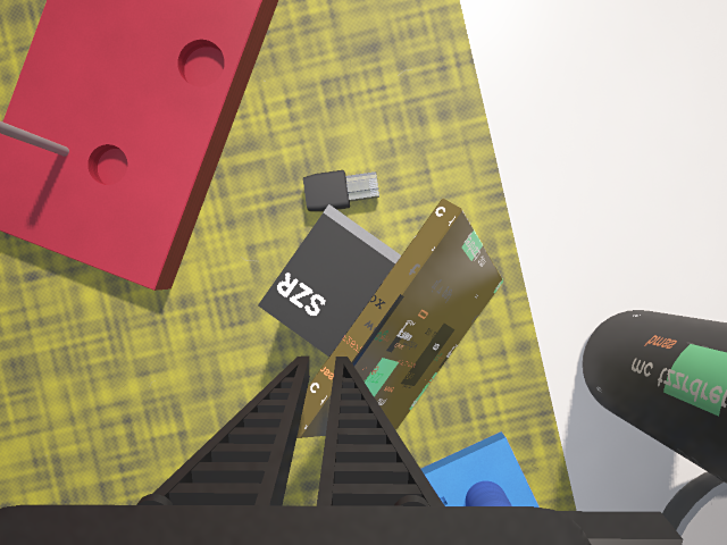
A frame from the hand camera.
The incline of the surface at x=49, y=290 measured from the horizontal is 0 degrees.
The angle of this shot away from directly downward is 2 degrees.
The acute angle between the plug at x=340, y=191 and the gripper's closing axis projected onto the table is 8 degrees.
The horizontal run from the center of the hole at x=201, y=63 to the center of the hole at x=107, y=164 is 6.5 centimetres.
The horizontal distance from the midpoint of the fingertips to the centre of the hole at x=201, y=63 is 14.0 centimetres.
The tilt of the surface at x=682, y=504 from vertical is 13 degrees.
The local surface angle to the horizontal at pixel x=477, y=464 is 0 degrees.
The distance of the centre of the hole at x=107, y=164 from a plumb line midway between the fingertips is 13.5 centimetres.
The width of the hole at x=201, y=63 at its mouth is 2.2 centimetres.
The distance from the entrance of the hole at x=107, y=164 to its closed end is 0.8 centimetres.
